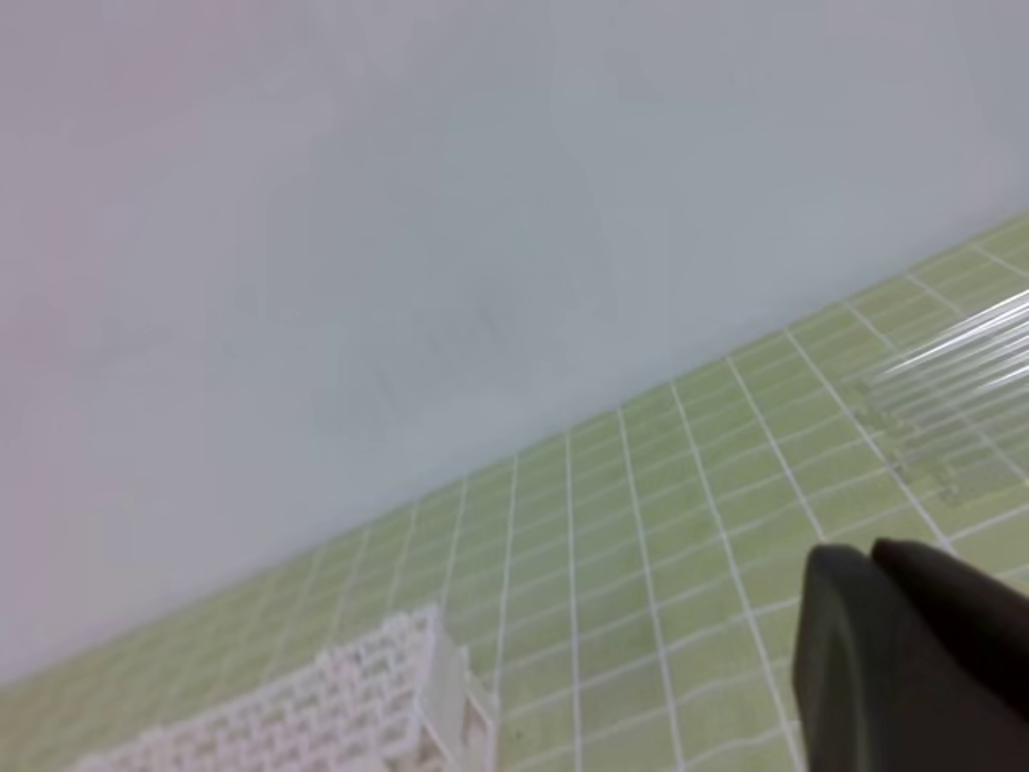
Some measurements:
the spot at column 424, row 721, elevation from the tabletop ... 64 mm
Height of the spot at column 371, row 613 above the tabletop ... 0 mm
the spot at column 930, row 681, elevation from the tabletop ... 223 mm
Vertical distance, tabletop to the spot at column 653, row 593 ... 0 mm
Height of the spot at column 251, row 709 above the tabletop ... 63 mm
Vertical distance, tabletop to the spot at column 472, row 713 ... 27 mm
